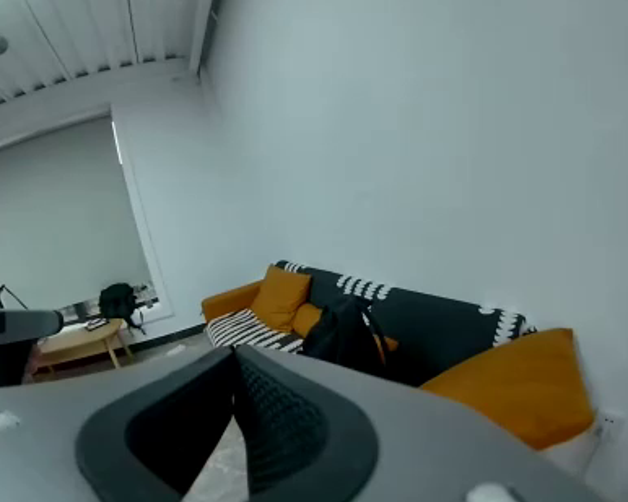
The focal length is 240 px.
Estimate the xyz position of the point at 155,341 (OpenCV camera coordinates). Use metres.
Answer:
(-1.268, 0.799, 1.701)

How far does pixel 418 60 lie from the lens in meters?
0.488

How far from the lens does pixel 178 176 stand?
5.787ft

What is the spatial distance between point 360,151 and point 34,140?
2656 millimetres

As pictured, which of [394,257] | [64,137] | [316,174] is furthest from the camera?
[64,137]

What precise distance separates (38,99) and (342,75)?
260.4cm

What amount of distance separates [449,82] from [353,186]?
419 mm

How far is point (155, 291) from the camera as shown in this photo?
5.685 ft

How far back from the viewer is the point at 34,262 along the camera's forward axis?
4.006ft

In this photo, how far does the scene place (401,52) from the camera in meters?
0.511

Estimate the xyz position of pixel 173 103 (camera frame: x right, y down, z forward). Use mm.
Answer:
(-1194, -1348, 1718)

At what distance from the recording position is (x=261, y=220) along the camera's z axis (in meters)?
1.499

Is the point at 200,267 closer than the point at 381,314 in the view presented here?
No

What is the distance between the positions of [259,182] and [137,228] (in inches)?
45.54

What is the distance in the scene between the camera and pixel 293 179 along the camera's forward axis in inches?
43.15

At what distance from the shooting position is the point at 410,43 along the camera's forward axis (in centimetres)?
48.0

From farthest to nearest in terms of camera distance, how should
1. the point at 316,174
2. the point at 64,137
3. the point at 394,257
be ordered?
1. the point at 64,137
2. the point at 316,174
3. the point at 394,257

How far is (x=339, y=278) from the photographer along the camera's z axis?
101.7cm

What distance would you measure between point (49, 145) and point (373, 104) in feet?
8.363

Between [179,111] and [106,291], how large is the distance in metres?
1.723

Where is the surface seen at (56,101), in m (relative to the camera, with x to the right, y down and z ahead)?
(-2.169, -1.338, 1.141)

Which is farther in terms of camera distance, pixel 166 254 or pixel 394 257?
pixel 166 254

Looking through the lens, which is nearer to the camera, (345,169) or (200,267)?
(345,169)
